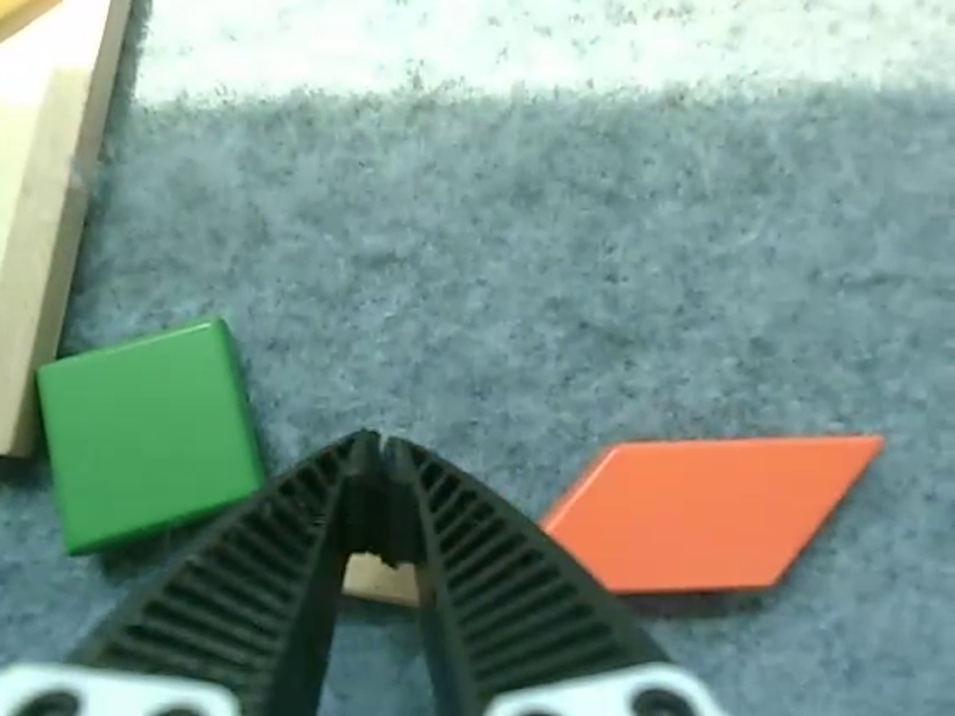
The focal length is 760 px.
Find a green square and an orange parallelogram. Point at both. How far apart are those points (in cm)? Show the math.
Green square: at (143, 430), depth ≈ 13.6 cm
Orange parallelogram: at (712, 508), depth ≈ 13.3 cm
Difference in the image plane ≈ 10.1 cm
Depth difference = 13.6 - 13.3 = 0.3 cm
Total distance = √(difference in the image plane² + depth difference²) = √(10.1² + 0.3²) = 10.1 cm
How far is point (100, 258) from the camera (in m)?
0.154
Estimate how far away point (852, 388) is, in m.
0.146
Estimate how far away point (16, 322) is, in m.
0.142
